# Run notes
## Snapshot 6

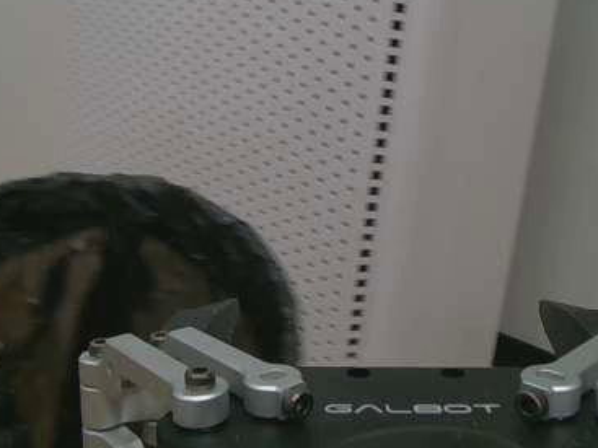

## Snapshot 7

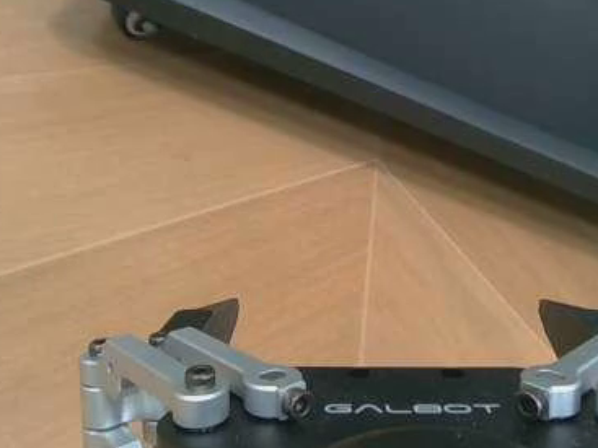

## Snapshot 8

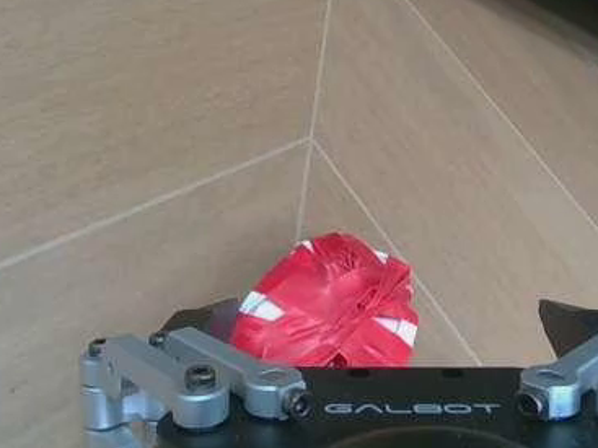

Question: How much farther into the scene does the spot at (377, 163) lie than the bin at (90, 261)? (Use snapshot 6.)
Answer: 203 mm.

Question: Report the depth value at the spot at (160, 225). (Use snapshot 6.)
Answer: 363 mm.

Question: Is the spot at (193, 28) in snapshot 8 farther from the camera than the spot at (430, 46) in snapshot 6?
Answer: No.

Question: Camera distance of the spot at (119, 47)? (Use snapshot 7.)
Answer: 469 mm.

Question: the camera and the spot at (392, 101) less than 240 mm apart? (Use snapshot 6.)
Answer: No.

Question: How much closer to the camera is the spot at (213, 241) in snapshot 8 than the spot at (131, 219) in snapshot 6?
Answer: 97 mm.

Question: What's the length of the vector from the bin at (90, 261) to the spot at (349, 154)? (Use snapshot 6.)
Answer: 284 mm.

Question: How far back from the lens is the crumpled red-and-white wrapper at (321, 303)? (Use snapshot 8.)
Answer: 226 mm.

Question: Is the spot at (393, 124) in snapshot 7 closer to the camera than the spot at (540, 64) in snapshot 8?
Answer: No.

